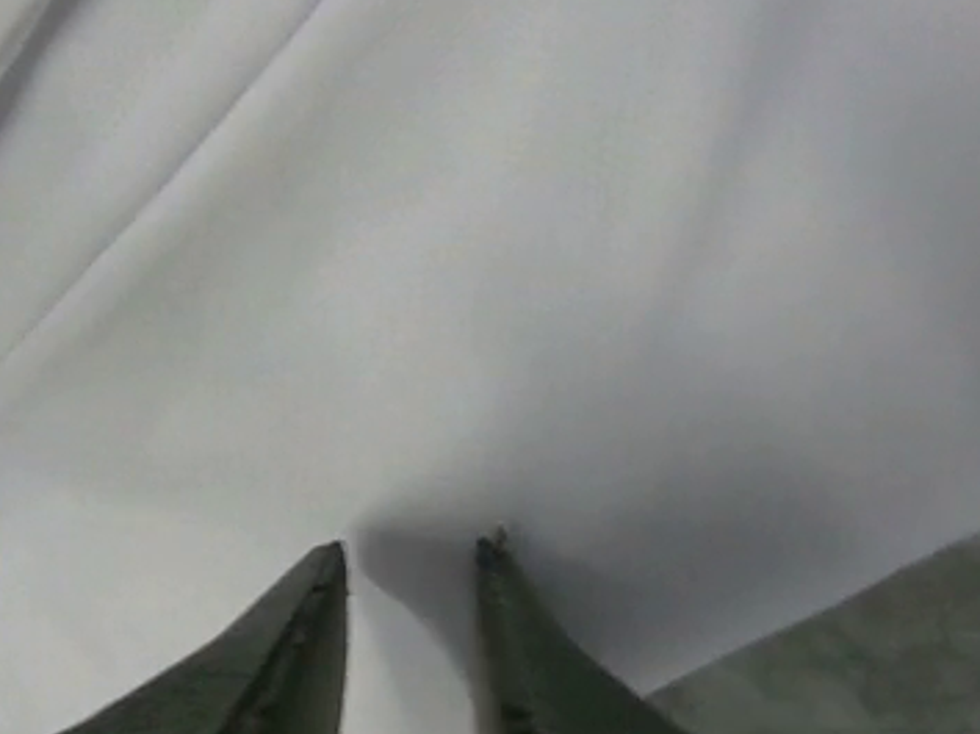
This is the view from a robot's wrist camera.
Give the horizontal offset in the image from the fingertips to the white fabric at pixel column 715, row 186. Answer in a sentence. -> Compared with the fingertips, the white fabric at pixel column 715, row 186 sits off to the side by 1.3 in right.
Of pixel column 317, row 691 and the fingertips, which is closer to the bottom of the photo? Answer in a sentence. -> Pixel column 317, row 691 is closer to the bottom edge than the fingertips.
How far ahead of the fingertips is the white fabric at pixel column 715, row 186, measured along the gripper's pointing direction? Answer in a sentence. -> In the pointing direction, the distance still to close between the jaws and the white fabric at pixel column 715, row 186 is 0.5 in.
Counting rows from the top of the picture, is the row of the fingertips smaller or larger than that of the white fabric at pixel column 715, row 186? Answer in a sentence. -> The row number is larger for the fingertips.
